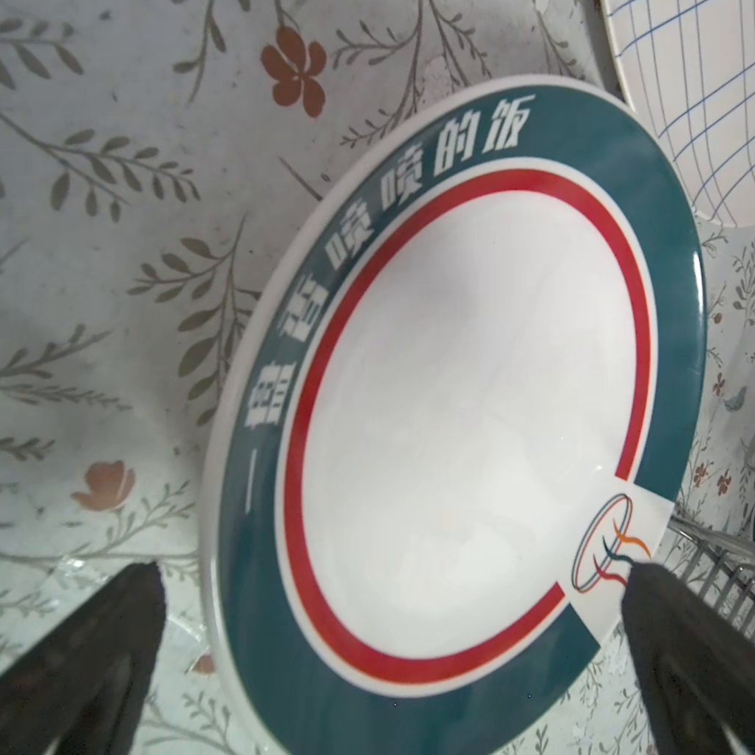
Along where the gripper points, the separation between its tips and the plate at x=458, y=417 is 6 centimetres.
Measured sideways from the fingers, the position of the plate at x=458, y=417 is 2 centimetres right.
